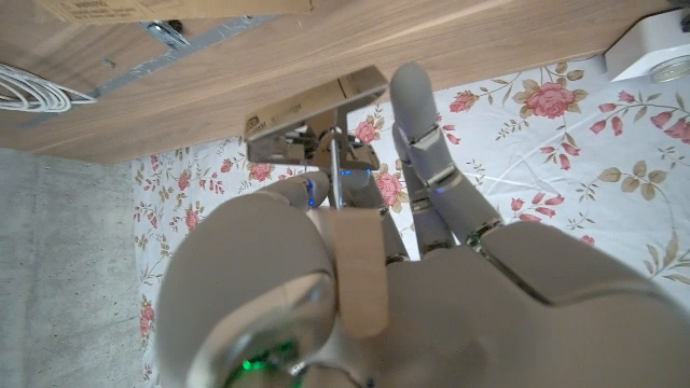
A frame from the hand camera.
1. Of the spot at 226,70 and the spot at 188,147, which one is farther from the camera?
The spot at 188,147
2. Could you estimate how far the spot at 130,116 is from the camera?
49.7 cm
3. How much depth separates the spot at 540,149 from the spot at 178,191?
35.7 cm
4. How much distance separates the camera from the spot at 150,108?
47.0 cm
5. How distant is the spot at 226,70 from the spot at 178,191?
51.9 cm
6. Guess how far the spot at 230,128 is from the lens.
57.8 cm
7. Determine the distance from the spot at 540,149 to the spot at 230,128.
62.3 cm
